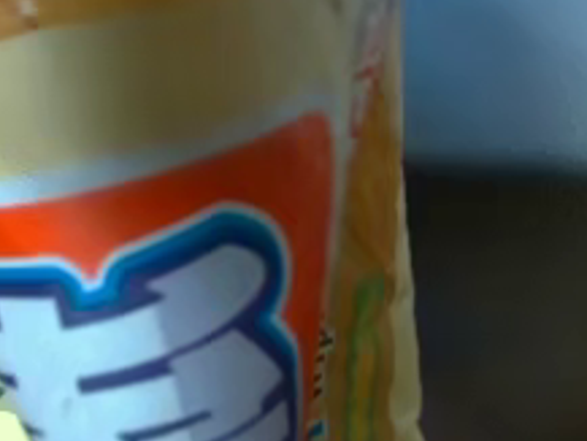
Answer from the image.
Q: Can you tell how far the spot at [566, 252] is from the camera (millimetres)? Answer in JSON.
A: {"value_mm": 323}
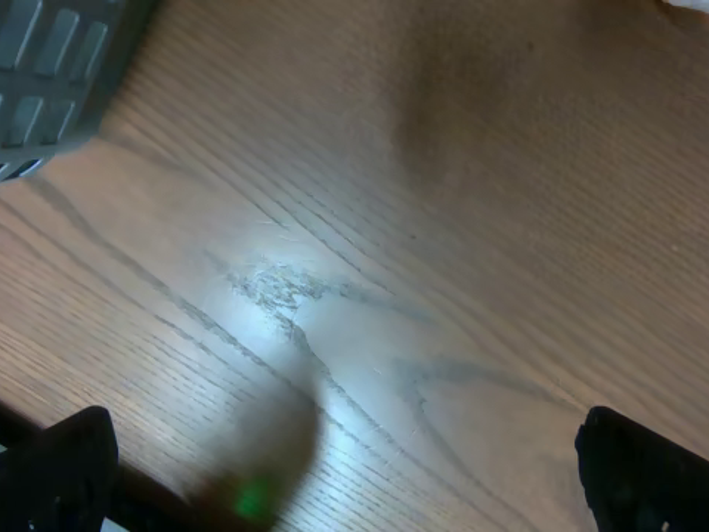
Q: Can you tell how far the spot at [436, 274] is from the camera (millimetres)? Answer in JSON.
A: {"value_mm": 258}
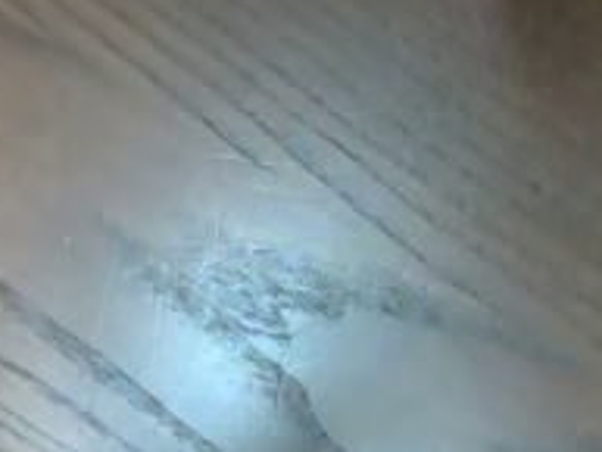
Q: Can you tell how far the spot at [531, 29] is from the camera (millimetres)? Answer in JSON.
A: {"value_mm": 243}
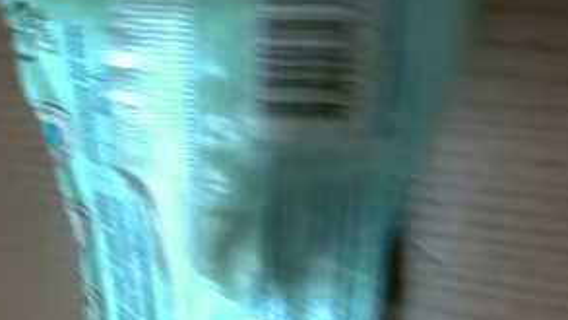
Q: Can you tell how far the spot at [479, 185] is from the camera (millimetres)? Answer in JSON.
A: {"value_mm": 127}
